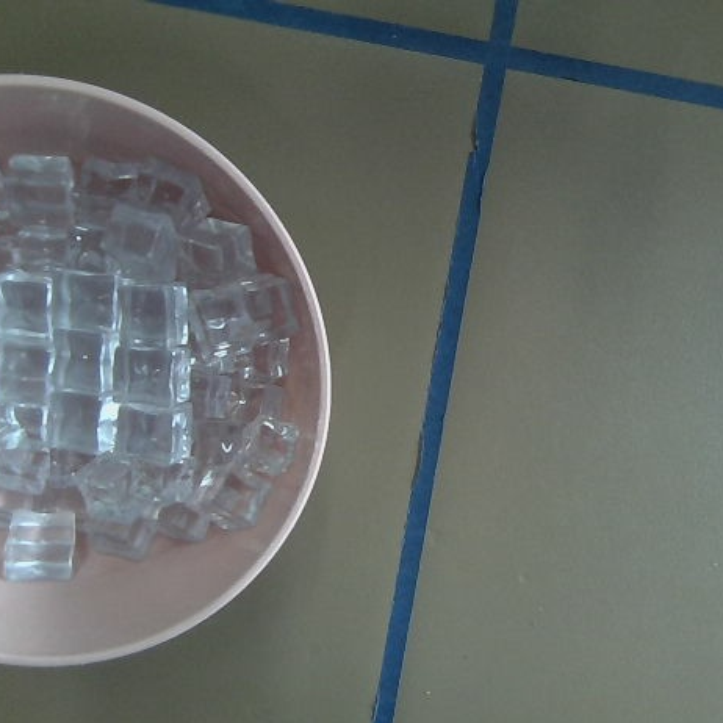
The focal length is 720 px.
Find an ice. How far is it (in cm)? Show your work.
Position in the image: (41, 535)
Edges: (39, 512), (39, 579)
Size in the image = 579 − 512 = 67 px
Physical size ≈ 2.7 cm
Depth = focal length × physical size ÷ size in the image = 720 × 2.7 ÷ 67 = 29.0 cm
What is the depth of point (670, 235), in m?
0.344
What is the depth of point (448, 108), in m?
0.333
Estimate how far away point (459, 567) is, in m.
0.356
